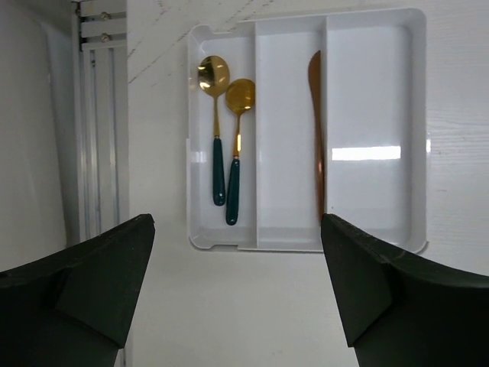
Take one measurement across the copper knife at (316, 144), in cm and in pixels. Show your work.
Real span ≈ 20.3 cm
Opposite edges: (314, 54), (319, 221)
Span in the image = √((319 − 314)² + (221 − 54)²) = 167 px
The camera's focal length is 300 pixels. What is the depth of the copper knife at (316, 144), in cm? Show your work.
Distance = focal length × real span ÷ span in the image = 300 × 20.3 ÷ 167 = 36.5 cm
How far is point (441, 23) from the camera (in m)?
0.344
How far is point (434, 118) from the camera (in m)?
0.350
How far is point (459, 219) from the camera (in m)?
0.349
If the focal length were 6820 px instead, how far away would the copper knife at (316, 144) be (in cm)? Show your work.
Distance = focal length × real span ÷ span in the image = 6820 × 20.3 ÷ 167 = 829.0 cm
